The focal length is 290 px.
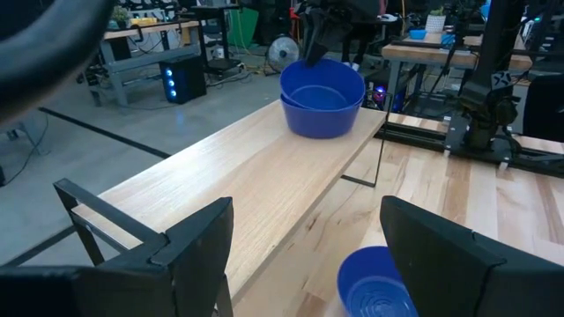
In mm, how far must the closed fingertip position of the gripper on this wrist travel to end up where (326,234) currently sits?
358

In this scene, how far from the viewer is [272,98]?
3537mm

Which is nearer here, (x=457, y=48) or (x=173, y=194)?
(x=173, y=194)

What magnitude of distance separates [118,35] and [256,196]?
11.457 feet

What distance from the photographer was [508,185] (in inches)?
21.71

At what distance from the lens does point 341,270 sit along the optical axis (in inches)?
13.49

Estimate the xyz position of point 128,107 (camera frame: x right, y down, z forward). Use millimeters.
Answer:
(-1850, -639, 3373)

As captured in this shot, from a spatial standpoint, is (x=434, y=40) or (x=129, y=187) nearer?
(x=129, y=187)

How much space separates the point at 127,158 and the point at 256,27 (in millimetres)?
3920

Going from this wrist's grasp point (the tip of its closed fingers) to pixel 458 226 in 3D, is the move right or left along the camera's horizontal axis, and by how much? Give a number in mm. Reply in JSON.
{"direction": "right", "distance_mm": 39}

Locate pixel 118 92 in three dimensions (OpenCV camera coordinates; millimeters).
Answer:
(-1872, -779, 3208)

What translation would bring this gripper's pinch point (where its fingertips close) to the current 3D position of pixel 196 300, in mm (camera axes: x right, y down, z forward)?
(-33, 17, -37)

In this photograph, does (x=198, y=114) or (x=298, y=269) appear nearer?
(x=298, y=269)

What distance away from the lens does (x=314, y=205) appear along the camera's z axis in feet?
0.94

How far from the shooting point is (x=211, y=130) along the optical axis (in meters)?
2.78

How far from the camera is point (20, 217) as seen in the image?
1.78 m

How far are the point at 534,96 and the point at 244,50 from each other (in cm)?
474.5

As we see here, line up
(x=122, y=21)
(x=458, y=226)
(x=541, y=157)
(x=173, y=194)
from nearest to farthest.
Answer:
(x=458, y=226), (x=173, y=194), (x=541, y=157), (x=122, y=21)

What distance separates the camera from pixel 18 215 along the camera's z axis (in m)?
1.79

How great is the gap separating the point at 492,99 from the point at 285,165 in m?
0.48

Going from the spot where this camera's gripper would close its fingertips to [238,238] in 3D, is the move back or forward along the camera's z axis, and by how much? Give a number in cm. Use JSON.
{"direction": "forward", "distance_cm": 13.2}

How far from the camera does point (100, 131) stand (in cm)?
285.6

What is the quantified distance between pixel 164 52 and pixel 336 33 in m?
3.60

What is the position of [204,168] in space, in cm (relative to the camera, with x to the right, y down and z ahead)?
(-9.4, 0.8, 34.0)

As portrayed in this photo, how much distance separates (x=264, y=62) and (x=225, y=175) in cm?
486.0

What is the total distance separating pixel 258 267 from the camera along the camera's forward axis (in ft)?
0.71

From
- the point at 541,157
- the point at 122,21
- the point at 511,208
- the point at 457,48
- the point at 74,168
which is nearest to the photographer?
the point at 511,208
